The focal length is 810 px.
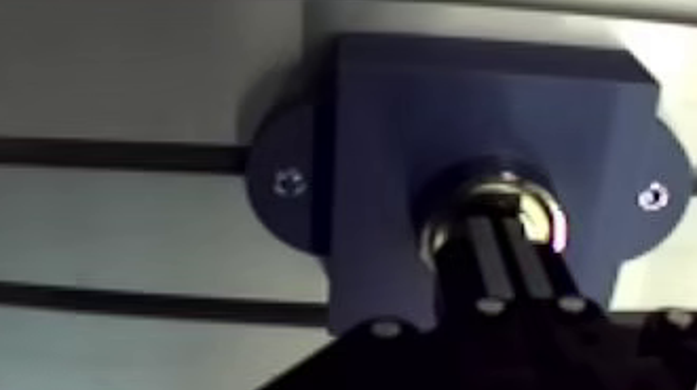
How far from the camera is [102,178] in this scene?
21.7 centimetres

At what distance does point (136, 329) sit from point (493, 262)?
0.131 metres

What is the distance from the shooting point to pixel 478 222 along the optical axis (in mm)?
172

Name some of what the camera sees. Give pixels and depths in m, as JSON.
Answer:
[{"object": "dark blue housing", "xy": [484, 106], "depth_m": 0.180}, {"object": "metal bearing", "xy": [495, 180], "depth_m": 0.181}]

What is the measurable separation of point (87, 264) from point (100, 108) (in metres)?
0.051

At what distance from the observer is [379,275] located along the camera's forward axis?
200 millimetres

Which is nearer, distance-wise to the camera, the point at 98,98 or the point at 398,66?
the point at 398,66

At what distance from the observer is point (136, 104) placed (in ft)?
0.675

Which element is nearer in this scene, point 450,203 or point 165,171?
point 450,203

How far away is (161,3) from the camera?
0.193 m

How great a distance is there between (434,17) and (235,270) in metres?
0.091

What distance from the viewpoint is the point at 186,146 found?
0.714ft

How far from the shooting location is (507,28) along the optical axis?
19.5 cm

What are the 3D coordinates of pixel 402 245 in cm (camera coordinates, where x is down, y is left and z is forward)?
(1.2, -1.3, 19.6)

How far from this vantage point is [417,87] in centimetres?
17.8

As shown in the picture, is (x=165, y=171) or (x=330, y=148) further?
(x=165, y=171)

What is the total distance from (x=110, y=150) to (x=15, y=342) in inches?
3.12

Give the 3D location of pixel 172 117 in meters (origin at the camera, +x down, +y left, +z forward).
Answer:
(-0.020, 0.046, 0.207)
